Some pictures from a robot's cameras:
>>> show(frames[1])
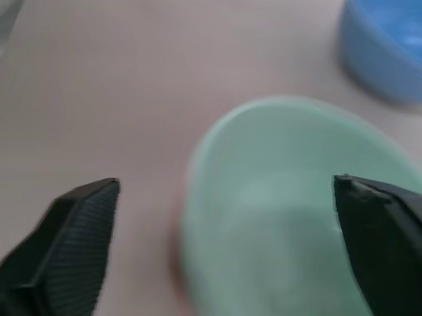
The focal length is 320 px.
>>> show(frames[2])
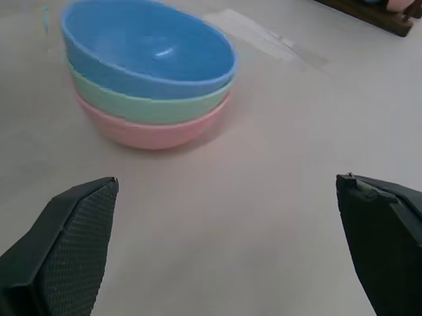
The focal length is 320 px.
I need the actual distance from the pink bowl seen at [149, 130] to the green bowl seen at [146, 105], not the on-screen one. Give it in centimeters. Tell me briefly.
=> Looks like 2.3 cm.
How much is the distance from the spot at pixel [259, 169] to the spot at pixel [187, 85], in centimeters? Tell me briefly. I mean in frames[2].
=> Just about 10.3 cm.
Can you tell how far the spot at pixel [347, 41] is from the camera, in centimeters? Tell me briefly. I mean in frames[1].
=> Approximately 24.5 cm.
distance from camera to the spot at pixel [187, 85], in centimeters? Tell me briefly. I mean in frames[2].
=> Looks like 20.7 cm.
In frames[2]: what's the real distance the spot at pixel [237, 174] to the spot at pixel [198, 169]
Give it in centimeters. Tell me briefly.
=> My estimate is 3.2 cm.
